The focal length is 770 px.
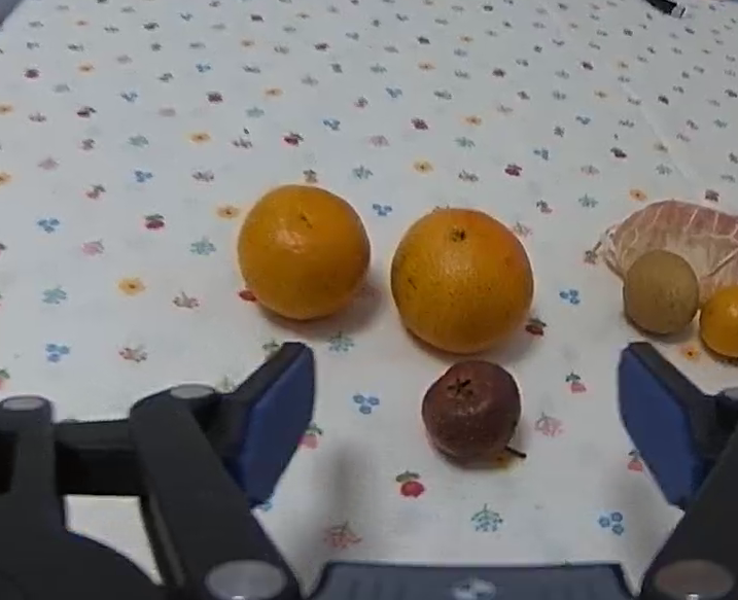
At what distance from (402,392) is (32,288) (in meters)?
0.116

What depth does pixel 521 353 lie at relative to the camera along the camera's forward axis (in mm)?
226

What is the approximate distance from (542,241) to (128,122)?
0.549ft

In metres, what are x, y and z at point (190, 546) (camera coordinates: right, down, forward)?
(-0.018, 0.025, 0.072)

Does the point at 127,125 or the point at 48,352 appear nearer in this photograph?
the point at 48,352

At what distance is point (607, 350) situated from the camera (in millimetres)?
231

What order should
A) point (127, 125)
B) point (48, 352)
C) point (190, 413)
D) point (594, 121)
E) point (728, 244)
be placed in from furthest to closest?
1. point (594, 121)
2. point (127, 125)
3. point (728, 244)
4. point (48, 352)
5. point (190, 413)

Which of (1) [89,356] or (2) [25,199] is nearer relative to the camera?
(1) [89,356]

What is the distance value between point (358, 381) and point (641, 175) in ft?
0.548

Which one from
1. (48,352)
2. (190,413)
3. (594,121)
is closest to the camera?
(190,413)

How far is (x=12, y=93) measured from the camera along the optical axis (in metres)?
0.296

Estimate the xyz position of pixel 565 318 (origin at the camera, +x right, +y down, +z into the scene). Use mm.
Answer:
(62, 7, 239)

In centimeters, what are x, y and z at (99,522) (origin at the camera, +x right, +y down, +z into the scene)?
(-6.5, 5.4, 17.0)

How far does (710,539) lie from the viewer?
6.8 centimetres

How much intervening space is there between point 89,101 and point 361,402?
18.2cm

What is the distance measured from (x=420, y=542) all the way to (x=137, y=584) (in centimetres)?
12.3

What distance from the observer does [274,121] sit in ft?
0.996

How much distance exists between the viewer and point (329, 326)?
8.91 inches

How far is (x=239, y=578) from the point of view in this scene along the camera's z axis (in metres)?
0.068

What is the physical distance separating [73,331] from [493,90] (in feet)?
0.735

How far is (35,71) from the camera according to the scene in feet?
1.018

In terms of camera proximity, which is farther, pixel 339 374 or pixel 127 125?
pixel 127 125

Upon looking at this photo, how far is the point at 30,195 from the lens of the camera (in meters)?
0.251
